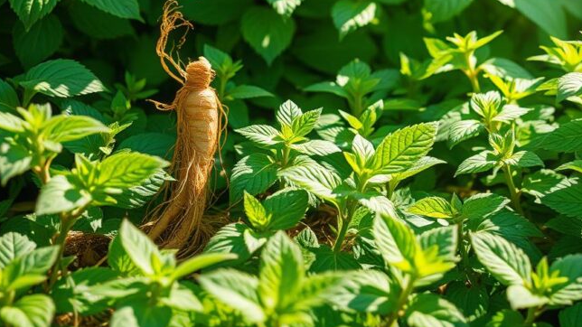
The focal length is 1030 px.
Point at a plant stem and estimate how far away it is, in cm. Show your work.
Pixel: (61, 243)
Opposite edges: (48, 292), (71, 210)
Apparent size = sqrt((71 - 48)^2 + (292 - 210)^2) = 85 px
True size: about 6.0 cm
Depth = focal length * true size / apparent size = 1030 * 6.0 / 85 = 72.7 cm
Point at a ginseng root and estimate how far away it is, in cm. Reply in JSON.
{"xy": [188, 144], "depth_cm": 81.6}
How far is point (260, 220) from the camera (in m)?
0.76
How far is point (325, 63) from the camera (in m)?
1.05
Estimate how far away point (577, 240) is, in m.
0.82
